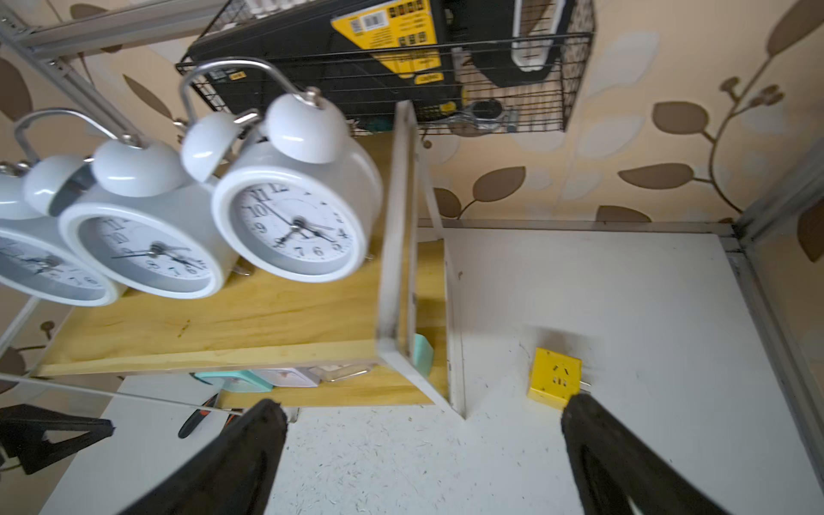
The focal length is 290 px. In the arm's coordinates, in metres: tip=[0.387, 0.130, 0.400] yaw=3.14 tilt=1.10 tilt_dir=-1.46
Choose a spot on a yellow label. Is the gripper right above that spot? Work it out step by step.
Yellow label: pixel (393, 24)
Where the gripper would land: (478, 461)
Offset right in the picture ≈ -0.017 m
Offset up in the picture ≈ 0.245 m
Picture right, in the arm's axes = (cos(yaw), sin(yaw)) = (cos(3.14), sin(3.14)) = (-1.000, 0.002)
Picture up, in the arm's axes = (-sin(yaw), cos(yaw)) = (-0.002, -1.000)
Move = offset right × picture right + offset up × picture up = -0.017 × (-1.000, 0.002) + 0.245 × (-0.002, -1.000) = (0.017, -0.245) m
New position = tip + move = (0.387, 0.130) + (0.017, -0.245) = (0.404, -0.115) m
Length of the move = √(0.017² + (-0.245)²) = 0.246 m
Lined up (within 0.02 m)? 0.246 ≥ 0.02, so no
